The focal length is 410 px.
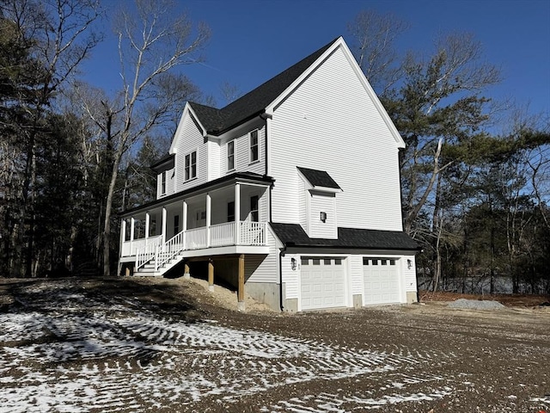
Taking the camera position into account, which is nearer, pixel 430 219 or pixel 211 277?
pixel 211 277

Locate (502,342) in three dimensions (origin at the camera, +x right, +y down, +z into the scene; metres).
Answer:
(5.38, 3.20, 9.61)

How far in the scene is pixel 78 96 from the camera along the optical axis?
3059cm

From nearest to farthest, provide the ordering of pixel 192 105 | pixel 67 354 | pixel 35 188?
pixel 67 354 < pixel 192 105 < pixel 35 188

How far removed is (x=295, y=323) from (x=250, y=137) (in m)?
9.19

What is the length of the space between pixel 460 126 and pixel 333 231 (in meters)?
16.2

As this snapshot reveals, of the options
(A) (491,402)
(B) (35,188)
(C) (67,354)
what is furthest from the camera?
(B) (35,188)

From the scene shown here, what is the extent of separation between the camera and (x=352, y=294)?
688 inches

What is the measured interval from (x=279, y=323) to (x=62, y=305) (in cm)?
632

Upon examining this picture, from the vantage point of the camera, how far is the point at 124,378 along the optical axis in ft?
19.0

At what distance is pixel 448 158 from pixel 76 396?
1113 inches

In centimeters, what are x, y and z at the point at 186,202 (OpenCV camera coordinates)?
(-428, -19, 1973)

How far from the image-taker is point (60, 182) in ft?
111

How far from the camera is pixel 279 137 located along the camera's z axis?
17.5 m

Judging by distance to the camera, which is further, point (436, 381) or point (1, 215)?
point (1, 215)

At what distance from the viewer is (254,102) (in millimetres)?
19969

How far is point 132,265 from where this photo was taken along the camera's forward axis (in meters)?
24.7

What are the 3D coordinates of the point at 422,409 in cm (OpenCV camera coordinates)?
(171, 234, 470)

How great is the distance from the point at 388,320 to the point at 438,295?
46.7ft

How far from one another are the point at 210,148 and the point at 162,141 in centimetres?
2208

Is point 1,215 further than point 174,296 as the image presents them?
Yes

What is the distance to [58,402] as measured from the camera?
15.6 ft

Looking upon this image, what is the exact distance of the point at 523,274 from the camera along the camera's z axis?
1135 inches
